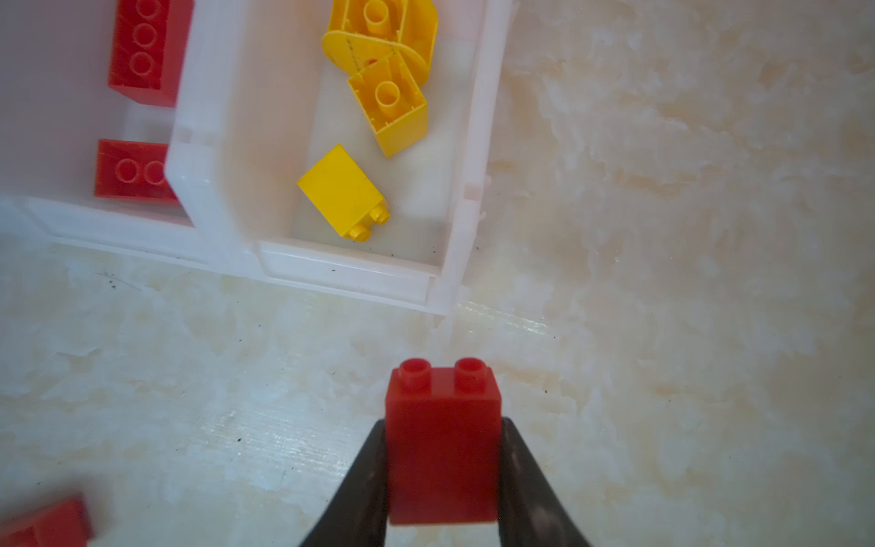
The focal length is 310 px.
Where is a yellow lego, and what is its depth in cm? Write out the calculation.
Position in the image: (335, 185)
Endpoints: (323, 215), (367, 179)
Apparent span = √((367 - 323)² + (215 - 179)²) = 57 px
Actual span ≈ 3.1 cm
Depth = focal length × actual span / apparent span = 310 × 3.1 / 57 = 16.9 cm
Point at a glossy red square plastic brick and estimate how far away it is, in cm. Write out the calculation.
Position in the image: (442, 403)
Endpoints: (386, 442), (499, 439)
Apparent span = √((499 - 386)² + (442 - 439)²) = 113 px
Actual span ≈ 3.0 cm
Depth = focal length × actual span / apparent span = 310 × 3.0 / 113 = 8.2 cm
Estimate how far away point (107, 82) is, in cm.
18.7
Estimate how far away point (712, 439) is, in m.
0.21
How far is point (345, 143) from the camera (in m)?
0.20
